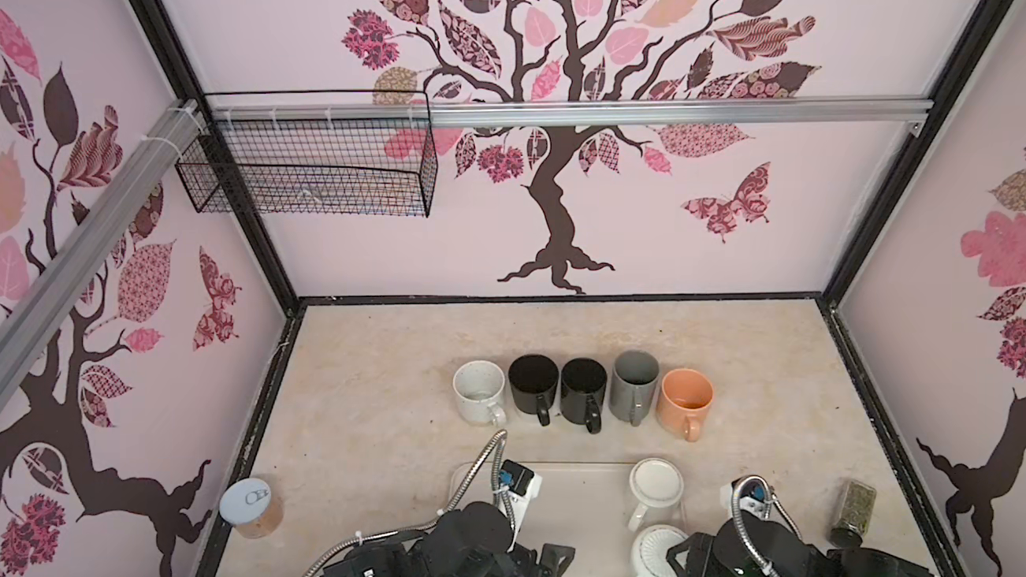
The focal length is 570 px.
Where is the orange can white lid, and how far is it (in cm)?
(250, 506), 87.8 cm
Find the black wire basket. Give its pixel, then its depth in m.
(304, 154), 0.974 m
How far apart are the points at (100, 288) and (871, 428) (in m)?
1.227
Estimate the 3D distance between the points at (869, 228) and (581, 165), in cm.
57.9
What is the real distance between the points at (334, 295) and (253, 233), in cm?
22.7
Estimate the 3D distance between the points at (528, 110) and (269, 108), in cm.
42.2
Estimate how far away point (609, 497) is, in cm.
94.6
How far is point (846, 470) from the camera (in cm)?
98.2
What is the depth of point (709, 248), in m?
1.198
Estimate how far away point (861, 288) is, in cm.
121.3
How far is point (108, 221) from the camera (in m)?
0.706
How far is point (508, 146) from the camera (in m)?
1.020
